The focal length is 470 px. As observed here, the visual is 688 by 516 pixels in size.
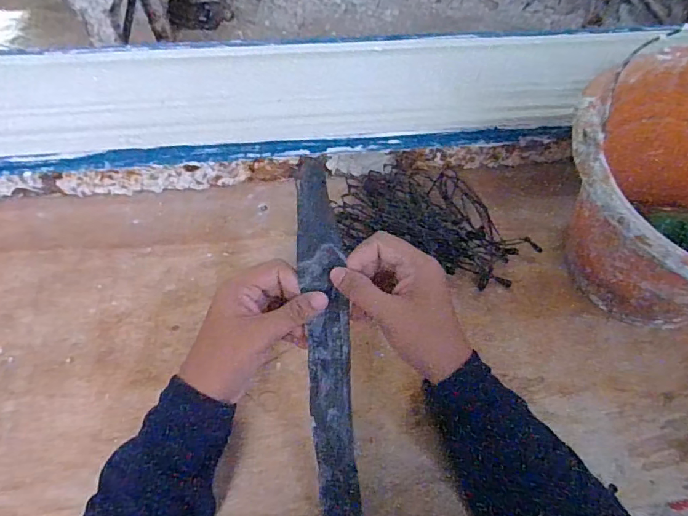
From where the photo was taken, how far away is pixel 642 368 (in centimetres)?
41.0

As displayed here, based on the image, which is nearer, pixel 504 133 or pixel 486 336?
pixel 486 336

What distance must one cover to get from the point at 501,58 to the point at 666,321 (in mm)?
351

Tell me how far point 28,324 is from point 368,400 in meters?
0.321

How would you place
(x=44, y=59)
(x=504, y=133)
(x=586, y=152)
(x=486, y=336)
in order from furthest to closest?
1. (x=44, y=59)
2. (x=504, y=133)
3. (x=486, y=336)
4. (x=586, y=152)

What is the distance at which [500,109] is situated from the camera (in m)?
0.512

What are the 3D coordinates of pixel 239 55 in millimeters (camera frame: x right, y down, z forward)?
(-116, -230, 559)

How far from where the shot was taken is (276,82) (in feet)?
1.795

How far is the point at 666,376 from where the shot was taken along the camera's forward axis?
40.1 cm

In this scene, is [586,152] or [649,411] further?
[649,411]

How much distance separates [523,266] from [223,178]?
1.097 feet

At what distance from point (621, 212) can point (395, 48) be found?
1.166 feet

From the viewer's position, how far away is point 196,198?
20.87 inches

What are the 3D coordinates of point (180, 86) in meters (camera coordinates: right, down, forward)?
(-0.178, -0.189, 0.548)

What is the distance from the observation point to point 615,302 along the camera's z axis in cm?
41.5

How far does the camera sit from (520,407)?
0.359 metres

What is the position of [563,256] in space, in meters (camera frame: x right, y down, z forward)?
(0.231, -0.001, 0.474)

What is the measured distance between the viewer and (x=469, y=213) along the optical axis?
0.490 metres

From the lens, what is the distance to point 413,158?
1.743 ft

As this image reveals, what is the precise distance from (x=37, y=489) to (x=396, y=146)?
43.2cm

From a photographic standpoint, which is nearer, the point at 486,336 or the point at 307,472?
the point at 307,472

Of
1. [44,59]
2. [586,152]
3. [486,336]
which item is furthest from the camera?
[44,59]

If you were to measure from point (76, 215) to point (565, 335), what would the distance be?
514 mm
